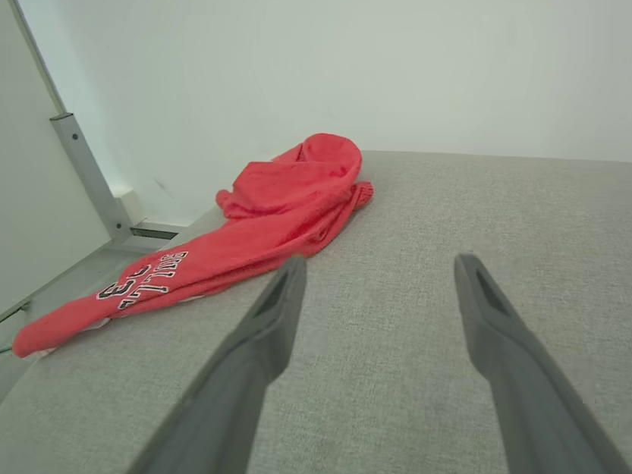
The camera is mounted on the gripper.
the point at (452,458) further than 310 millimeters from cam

no

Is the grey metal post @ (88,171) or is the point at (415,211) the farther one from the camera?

That would be the grey metal post @ (88,171).

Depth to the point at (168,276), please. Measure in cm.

The depth is 29.8 centimeters.

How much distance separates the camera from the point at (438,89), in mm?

I'd say 611 millimeters.

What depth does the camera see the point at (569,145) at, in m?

It's about 0.562 meters away.

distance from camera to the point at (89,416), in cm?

The camera is 23.8 centimeters from the point at (89,416).

